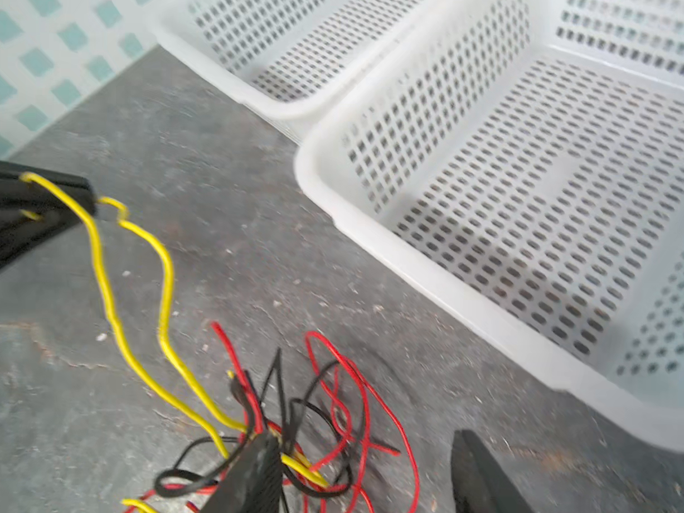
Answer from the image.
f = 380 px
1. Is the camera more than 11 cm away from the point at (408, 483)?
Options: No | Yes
Yes
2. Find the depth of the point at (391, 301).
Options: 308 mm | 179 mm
308 mm
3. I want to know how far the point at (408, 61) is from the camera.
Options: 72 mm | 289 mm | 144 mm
289 mm
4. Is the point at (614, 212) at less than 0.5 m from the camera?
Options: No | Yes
Yes
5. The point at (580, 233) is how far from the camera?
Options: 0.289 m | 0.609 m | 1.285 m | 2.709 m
0.289 m
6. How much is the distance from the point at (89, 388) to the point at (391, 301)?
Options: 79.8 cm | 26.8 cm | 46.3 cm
26.8 cm
